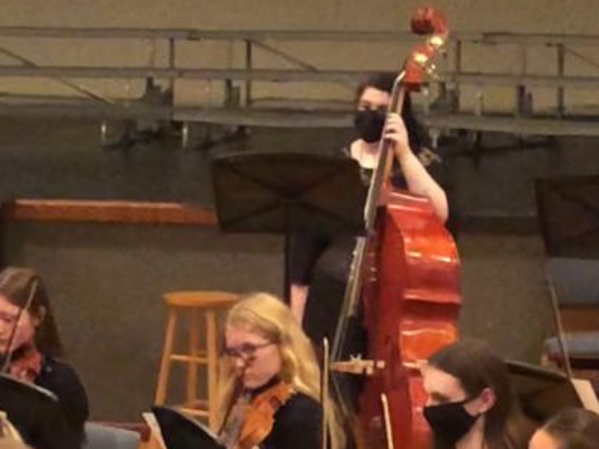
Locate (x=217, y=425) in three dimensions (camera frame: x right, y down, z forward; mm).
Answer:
(-217, 533, 5125)

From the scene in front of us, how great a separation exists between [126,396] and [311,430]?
11.2 feet

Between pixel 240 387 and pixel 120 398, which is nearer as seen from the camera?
pixel 240 387

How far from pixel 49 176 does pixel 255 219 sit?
2.74 m

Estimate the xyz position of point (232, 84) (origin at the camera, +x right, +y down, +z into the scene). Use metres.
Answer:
(-0.38, -0.79, 10.96)

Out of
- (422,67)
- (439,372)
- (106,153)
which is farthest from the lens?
(106,153)

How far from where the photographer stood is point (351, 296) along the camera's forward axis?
18.9 ft

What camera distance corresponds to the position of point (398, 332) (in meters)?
5.83

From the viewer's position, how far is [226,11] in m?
11.4

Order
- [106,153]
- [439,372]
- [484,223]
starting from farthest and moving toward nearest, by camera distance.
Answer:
[106,153]
[484,223]
[439,372]

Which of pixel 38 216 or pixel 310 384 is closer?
pixel 310 384

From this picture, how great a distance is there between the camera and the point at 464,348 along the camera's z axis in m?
4.62

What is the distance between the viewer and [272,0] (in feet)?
37.3

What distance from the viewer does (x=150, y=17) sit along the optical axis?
1144cm

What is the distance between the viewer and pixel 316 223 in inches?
243

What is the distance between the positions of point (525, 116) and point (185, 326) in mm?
2784

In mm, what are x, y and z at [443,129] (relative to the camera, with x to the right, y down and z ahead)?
(714, -469, 9638)

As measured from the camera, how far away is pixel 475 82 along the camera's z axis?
10.1 m

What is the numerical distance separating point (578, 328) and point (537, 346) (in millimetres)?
279

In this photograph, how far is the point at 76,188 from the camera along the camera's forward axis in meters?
8.39

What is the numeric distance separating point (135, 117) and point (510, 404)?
5447 mm

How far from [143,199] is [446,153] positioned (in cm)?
212

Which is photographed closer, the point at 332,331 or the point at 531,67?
the point at 332,331
